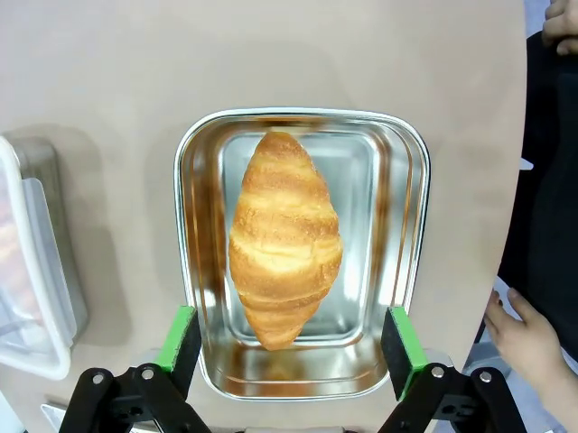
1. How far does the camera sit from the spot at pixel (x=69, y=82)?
Approx. 181 millimetres.
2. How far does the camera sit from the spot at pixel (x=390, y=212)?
Approx. 196 millimetres.
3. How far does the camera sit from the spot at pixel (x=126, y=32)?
Approx. 173 millimetres.
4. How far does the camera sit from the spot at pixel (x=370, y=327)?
Approx. 229 millimetres.
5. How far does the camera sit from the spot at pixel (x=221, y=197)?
Approx. 211 millimetres.
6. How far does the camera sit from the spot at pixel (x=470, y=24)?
Approx. 175 millimetres.
